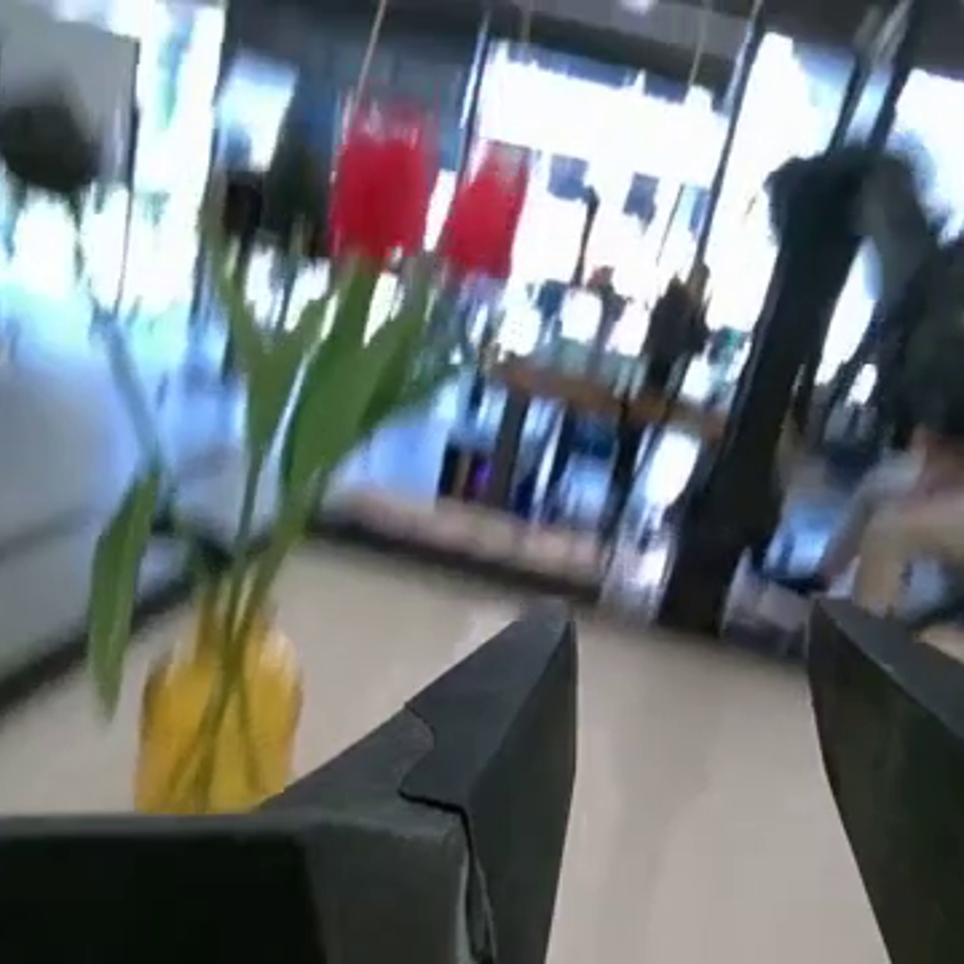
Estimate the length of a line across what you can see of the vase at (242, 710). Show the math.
Actual span ≈ 6.3 cm
Edge pixels: (143, 701), (297, 715)
Span in the image = √((297 - 143)² + (715 - 701)²) = 155 px
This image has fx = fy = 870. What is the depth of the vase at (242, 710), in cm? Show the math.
Distance = focal length × actual span / span in the image = 870 × 6.3 / 155 = 35.4 cm
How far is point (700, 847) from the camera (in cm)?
50.7
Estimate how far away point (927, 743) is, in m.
0.074
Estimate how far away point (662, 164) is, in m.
3.888
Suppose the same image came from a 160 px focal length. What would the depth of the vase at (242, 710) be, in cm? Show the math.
Distance = focal length × actual span / span in the image = 160 × 6.3 / 155 = 6.5 cm
